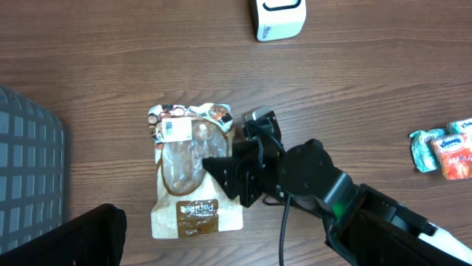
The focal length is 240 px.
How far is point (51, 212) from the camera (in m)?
0.351
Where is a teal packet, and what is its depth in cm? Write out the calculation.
Pixel: (422, 151)
Edges: (427, 132), (430, 170)
Size in pixels = sqrt((430 - 427)^2 + (170 - 132)^2) = 38 px
Actual size ≈ 7.3 cm
Distance = focal length * actual size / size in pixels = 240 * 7.3 / 38 = 46.1 cm
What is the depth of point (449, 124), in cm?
44.3
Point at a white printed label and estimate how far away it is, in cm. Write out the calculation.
Pixel: (175, 125)
Edges: (162, 130), (191, 129)
Size in pixels = sqrt((191 - 162)^2 + (130 - 129)^2) = 29 px
Actual size ≈ 5.0 cm
Distance = focal length * actual size / size in pixels = 240 * 5.0 / 29 = 41.4 cm
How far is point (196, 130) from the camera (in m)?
0.420
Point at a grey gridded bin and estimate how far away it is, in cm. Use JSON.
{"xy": [35, 139], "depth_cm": 31.5}
